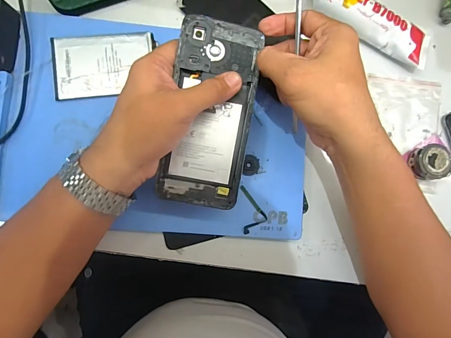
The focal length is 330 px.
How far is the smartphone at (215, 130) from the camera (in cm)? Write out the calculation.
Edge pixels: (225, 21), (193, 203)
Real size across the line of sight: about 17.2 cm
Apparent size = sqrt((225 - 193)^2 + (203 - 21)^2) = 185 px
Depth = focal length * real size / apparent size = 330 * 17.2 / 185 = 30.7 cm
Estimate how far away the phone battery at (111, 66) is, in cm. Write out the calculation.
Edge pixels: (51, 54), (157, 45)
Real size across the line of sight: about 11.2 cm
Apparent size = sqrt((157 - 51)^2 + (54 - 45)^2) = 106 px
Depth = focal length * real size / apparent size = 330 * 11.2 / 106 = 34.9 cm
